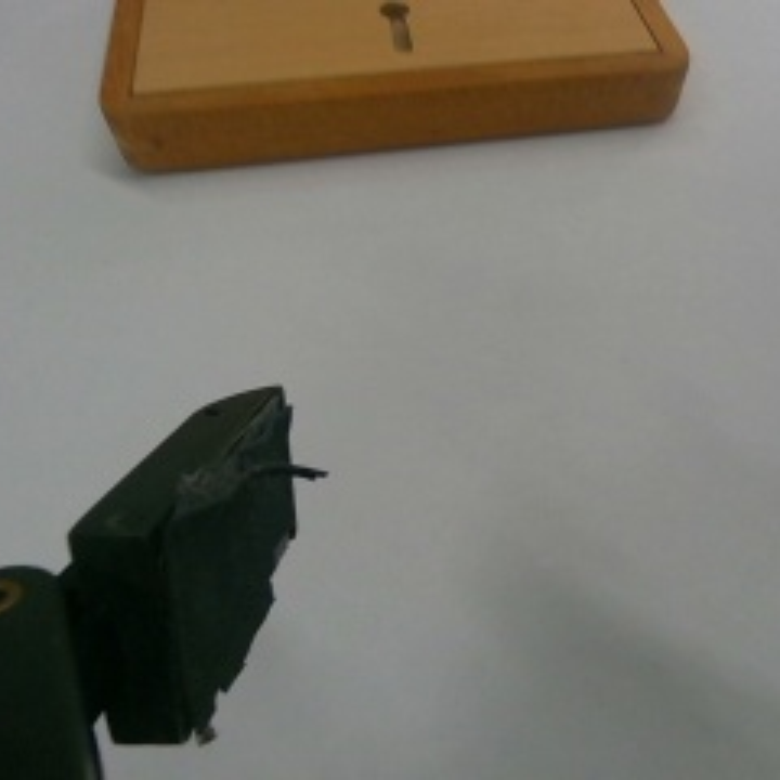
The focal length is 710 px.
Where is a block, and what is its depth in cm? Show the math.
Pixel: (391, 76)
Endpoints: (102, 86), (680, 86)
Apparent size = 680 - 102 = 578 px
Physical size ≈ 17.0 cm
Distance = focal length · physical size / apparent size = 710 · 17.0 / 578 = 20.9 cm
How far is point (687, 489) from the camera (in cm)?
16.0
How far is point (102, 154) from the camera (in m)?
0.220
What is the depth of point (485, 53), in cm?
21.2
